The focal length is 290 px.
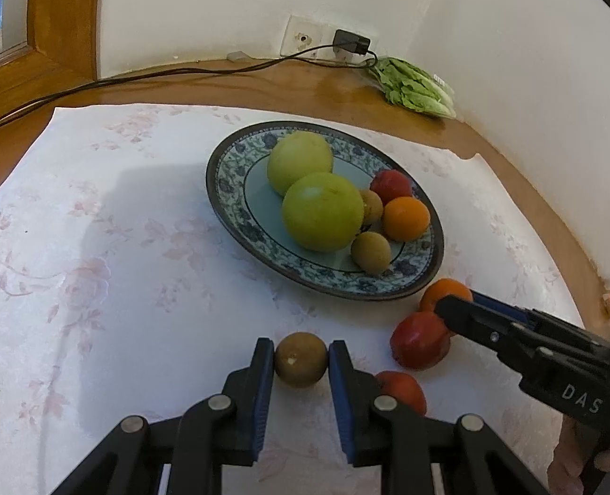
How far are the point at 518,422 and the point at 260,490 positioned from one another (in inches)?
7.29

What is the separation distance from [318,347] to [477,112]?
2.459 feet

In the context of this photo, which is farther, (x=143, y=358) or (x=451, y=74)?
(x=451, y=74)

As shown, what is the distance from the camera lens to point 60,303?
0.11 metres

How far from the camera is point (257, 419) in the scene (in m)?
0.07

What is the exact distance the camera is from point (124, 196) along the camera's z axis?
0.16 meters

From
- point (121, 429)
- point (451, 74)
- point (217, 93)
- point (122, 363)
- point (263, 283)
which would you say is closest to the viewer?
point (121, 429)

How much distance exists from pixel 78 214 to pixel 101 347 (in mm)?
93

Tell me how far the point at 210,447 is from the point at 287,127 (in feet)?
0.78

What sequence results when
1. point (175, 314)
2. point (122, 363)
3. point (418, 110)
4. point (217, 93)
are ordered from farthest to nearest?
point (418, 110) → point (217, 93) → point (175, 314) → point (122, 363)

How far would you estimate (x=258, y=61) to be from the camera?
429mm

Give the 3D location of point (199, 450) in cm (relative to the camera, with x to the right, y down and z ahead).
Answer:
(-2.6, 4.9, 5.4)

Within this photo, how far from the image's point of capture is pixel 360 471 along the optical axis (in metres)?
0.10

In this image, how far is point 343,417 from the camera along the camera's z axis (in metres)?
0.08

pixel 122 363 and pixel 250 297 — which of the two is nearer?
pixel 122 363

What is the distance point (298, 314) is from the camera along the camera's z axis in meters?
0.15

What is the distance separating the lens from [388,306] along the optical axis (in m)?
0.17

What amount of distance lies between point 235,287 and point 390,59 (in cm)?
54.4

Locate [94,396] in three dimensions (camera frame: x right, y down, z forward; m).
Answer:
(-0.093, 0.063, 0.089)

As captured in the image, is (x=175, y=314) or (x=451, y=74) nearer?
(x=175, y=314)

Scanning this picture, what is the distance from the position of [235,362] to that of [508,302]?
0.23 m

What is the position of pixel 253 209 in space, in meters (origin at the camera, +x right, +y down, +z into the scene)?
(-0.032, -0.024, 0.178)

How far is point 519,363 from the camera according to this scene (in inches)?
3.62
